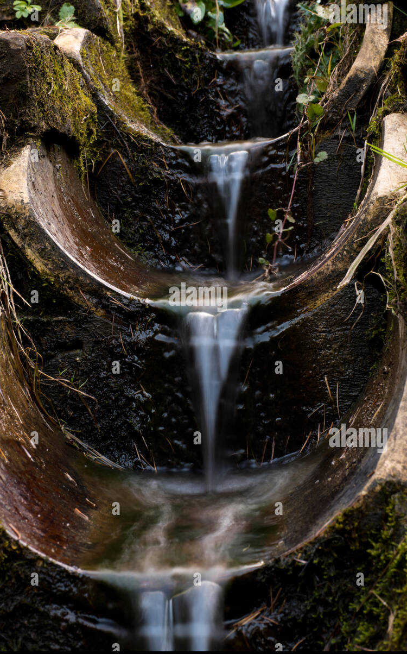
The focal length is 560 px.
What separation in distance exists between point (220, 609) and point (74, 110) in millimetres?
2953

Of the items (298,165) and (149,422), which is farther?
(298,165)

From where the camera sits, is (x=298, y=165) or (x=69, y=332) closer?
(x=69, y=332)

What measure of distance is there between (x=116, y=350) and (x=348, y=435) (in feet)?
4.35

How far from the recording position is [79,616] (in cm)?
224

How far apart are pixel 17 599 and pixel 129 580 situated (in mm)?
442

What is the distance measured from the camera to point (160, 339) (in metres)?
3.19

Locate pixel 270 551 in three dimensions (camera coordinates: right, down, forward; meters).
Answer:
(0.27, 0.92, 2.32)

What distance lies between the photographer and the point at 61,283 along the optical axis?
3.06 m

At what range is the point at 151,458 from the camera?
3183 mm

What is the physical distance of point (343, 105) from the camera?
11.7ft

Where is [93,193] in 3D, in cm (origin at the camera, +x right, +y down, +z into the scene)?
(-77, -93, 393)

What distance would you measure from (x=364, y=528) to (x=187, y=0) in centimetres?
511

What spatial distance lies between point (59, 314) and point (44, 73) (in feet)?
4.50

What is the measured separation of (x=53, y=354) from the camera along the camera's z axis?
3.12 m

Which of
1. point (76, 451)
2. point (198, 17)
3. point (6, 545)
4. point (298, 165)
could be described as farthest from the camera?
point (198, 17)

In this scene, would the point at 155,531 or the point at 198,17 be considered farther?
the point at 198,17

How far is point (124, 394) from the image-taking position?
317cm

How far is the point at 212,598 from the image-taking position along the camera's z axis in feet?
7.27

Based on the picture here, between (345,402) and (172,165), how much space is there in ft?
6.92

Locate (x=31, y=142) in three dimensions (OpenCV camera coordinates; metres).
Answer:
(-0.96, -1.03, 3.13)

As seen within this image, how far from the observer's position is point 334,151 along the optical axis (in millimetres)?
3605

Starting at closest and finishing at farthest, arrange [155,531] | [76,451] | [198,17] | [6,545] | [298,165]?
1. [6,545]
2. [155,531]
3. [76,451]
4. [298,165]
5. [198,17]
